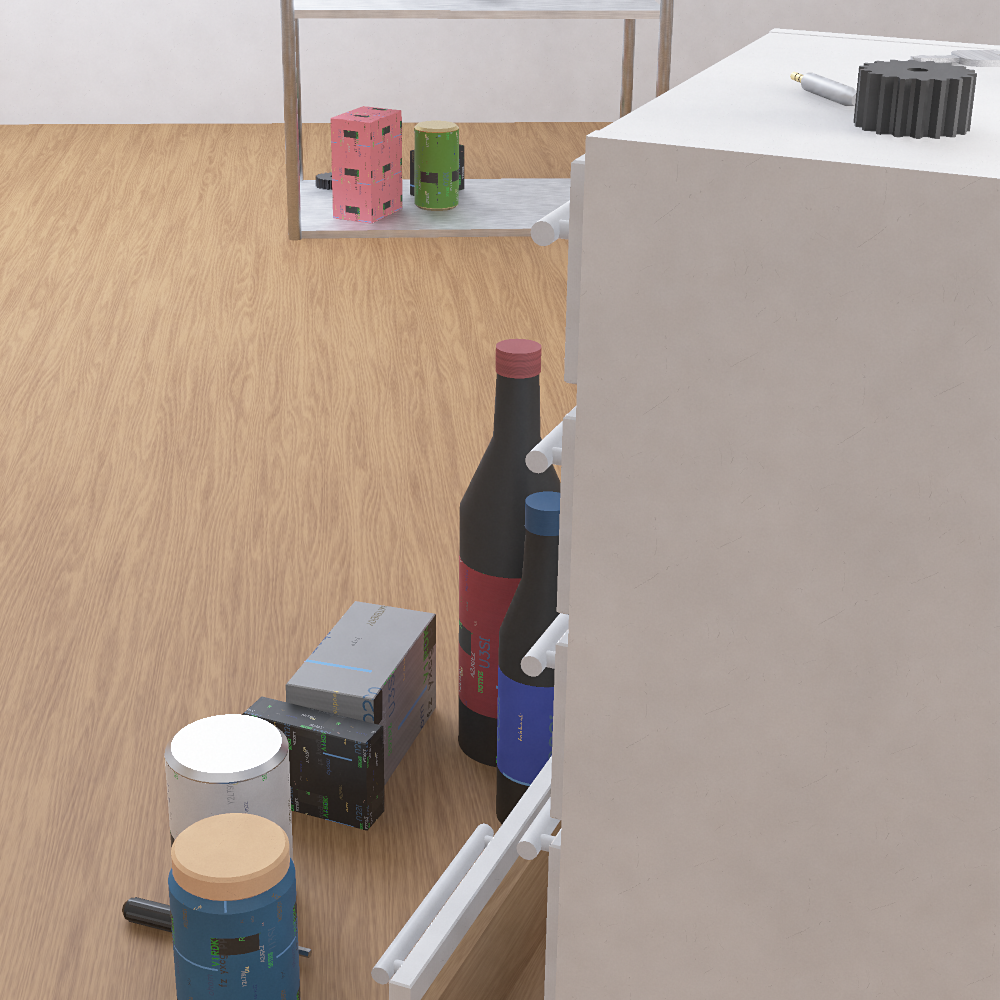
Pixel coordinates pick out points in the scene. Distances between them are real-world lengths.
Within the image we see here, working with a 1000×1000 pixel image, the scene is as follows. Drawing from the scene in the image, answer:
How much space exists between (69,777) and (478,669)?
0.29 m

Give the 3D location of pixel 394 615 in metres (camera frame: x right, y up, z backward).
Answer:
(-0.077, -0.084, -1.260)

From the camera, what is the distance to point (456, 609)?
4.734 feet

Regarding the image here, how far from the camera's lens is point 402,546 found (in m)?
1.55

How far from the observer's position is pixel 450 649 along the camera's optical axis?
4.529ft

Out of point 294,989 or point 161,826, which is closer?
point 294,989

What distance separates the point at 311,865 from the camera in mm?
1117

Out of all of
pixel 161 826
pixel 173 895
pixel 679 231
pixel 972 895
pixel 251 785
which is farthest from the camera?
pixel 161 826

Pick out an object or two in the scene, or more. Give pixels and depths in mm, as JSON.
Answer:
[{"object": "gear", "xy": [914, 98], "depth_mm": 642}, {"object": "box", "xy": [374, 674], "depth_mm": 1181}]

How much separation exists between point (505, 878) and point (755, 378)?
1.373ft

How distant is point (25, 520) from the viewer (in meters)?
1.59

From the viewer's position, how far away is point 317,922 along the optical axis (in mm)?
1064

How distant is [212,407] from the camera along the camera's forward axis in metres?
1.86

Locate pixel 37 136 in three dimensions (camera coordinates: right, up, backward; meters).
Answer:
(-0.812, 0.638, -3.047)

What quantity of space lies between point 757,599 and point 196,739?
475 mm

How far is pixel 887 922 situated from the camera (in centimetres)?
71.6

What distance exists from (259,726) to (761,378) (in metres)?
0.52

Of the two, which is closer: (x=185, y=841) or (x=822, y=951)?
(x=822, y=951)
